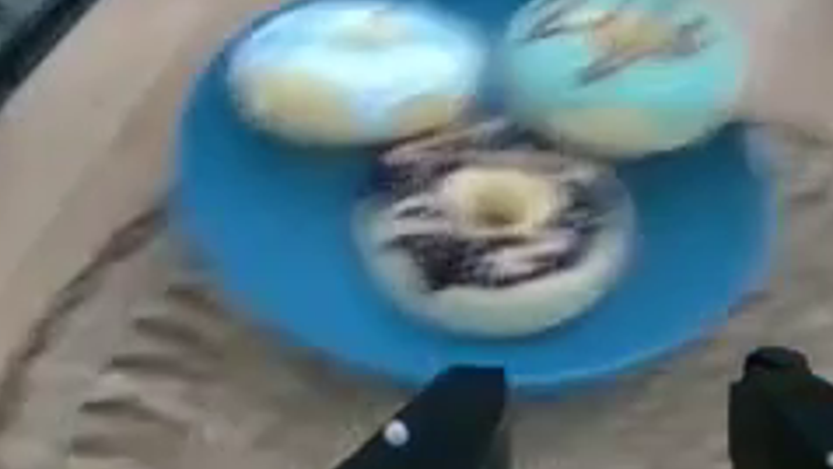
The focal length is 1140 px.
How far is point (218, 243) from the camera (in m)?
0.34
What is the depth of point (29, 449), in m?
0.31
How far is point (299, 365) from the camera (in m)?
0.35
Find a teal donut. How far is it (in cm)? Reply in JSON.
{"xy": [624, 54], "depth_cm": 37.0}
